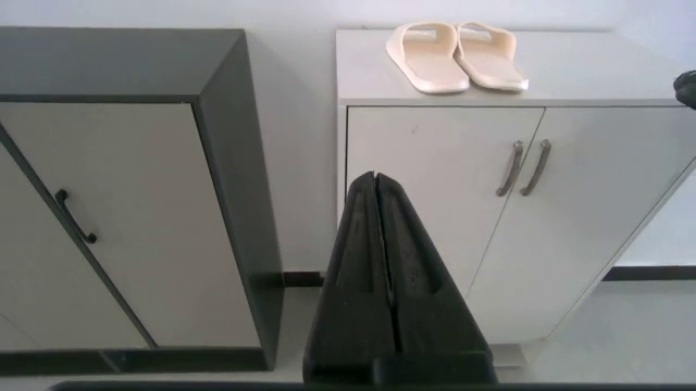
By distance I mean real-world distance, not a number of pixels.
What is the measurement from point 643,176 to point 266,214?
2.262 ft

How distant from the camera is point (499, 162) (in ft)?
1.597

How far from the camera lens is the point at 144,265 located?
0.602m

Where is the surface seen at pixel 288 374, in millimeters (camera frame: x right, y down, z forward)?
(-136, 402, 824)

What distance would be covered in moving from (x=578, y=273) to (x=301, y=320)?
642 millimetres

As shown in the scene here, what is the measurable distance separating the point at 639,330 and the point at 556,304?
0.928ft

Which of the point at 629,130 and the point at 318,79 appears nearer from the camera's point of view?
the point at 629,130

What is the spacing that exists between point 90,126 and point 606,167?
26.94 inches

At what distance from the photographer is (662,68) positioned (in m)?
0.498

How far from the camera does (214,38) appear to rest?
0.564m

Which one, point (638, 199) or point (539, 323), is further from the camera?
point (539, 323)

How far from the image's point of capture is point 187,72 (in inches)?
18.01

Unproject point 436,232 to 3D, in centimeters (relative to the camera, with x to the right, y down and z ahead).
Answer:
(14.3, 5.0, 57.0)

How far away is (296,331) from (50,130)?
0.680 meters

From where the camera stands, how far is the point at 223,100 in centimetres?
50.9

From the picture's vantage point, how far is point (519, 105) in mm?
434

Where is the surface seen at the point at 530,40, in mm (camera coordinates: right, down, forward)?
(291, -257, 560)

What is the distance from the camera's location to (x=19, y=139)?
439 millimetres

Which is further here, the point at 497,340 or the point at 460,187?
the point at 497,340

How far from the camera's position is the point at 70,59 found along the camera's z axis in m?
0.478

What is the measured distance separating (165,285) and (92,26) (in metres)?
0.470
